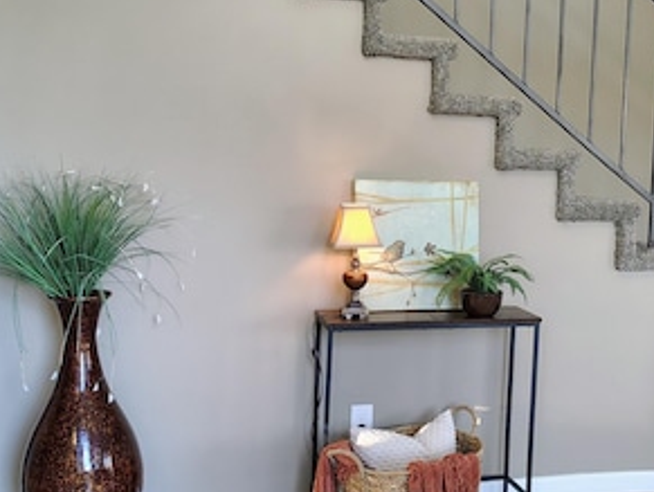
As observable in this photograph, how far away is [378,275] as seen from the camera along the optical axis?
3.30 m

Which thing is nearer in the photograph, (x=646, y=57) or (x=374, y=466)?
(x=374, y=466)

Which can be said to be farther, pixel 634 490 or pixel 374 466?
pixel 634 490

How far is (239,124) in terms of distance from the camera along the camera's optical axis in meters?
3.16

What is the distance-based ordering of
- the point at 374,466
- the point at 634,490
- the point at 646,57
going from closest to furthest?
the point at 374,466, the point at 634,490, the point at 646,57

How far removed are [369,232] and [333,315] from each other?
329mm

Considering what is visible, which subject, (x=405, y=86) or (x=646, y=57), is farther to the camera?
(x=646, y=57)

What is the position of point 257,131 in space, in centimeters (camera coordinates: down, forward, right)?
(-40, 317, -24)

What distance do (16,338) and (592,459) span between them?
2249 millimetres

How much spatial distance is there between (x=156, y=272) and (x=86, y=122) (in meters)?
0.56

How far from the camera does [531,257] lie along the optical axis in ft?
11.3

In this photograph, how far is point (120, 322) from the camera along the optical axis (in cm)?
317

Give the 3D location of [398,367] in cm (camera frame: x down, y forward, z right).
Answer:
(47, 342, 28)

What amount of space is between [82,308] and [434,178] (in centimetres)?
134

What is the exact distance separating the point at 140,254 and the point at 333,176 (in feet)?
2.39

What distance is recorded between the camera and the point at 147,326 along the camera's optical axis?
3184mm

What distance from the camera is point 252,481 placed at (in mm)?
3319

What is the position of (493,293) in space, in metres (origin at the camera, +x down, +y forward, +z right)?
(0.17, 3.20, 0.61)

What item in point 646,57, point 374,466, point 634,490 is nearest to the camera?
point 374,466

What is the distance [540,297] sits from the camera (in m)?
3.47

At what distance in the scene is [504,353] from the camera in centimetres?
350

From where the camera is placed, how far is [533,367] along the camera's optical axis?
10.7ft

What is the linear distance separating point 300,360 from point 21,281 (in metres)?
0.99
